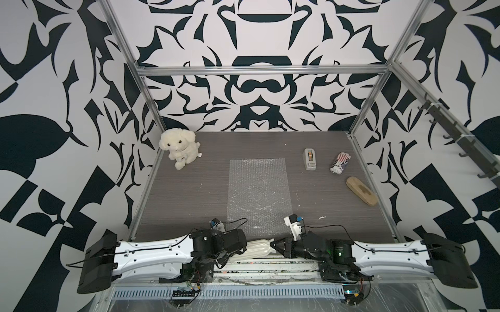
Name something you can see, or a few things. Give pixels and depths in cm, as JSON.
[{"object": "white plush dog toy", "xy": [184, 149], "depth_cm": 98.9}, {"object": "grey tape dispenser", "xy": [310, 155], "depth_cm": 105.5}]
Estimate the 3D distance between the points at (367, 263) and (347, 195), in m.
0.443
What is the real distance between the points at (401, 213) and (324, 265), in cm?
46.2
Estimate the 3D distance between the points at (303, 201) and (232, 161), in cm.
42.1
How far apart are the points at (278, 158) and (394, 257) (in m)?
0.654
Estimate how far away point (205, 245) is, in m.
0.553
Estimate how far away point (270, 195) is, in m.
0.959
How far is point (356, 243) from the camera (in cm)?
59.0
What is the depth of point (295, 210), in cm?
92.9
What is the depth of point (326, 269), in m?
0.756
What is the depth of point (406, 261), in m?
0.494
